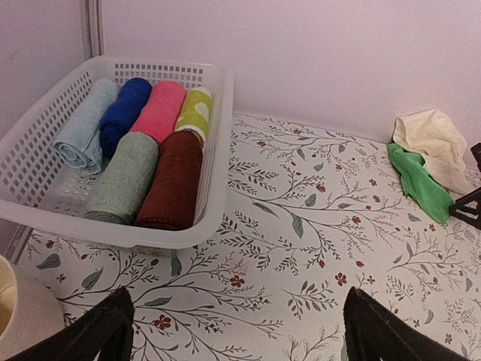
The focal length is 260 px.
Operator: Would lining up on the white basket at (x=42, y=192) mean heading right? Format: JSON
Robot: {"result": false}
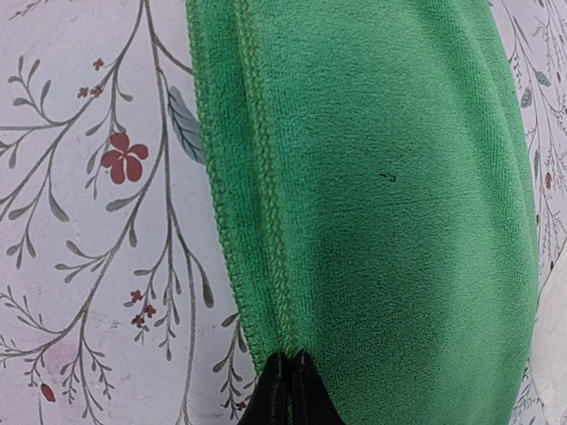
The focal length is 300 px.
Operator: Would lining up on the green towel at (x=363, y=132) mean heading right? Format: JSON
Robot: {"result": true}
